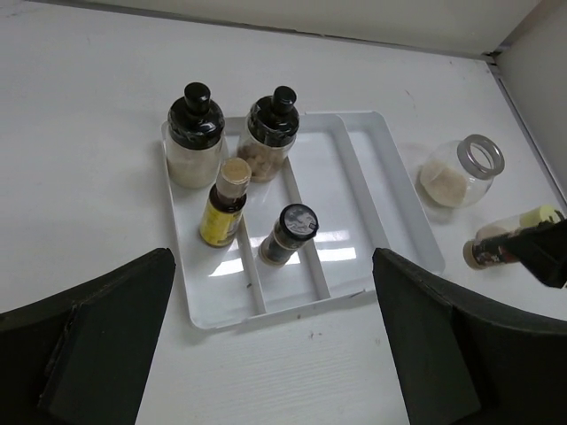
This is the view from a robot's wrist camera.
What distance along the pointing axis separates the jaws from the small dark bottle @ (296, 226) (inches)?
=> 5.1
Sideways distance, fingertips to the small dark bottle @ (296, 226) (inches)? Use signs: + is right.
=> 0.7
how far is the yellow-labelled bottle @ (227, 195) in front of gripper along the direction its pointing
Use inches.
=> 5.1
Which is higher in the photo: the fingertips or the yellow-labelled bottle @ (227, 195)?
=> the yellow-labelled bottle @ (227, 195)
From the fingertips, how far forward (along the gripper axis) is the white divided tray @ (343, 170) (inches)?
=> 12.0
